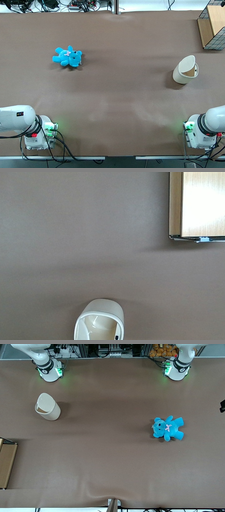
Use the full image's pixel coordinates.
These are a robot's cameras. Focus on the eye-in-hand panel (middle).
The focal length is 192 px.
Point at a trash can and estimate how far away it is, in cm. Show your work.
Pixel: (106, 311)
Edge pixels: (74, 335), (123, 335)
Apparent size = 123 - 74 = 49 px
Physical size ≈ 13.5 cm
Depth = focal length · physical size / apparent size = 192 · 13.5 / 49 = 52.9 cm
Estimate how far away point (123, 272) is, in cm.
61.7
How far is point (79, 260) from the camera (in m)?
0.611
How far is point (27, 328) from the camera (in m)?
0.660
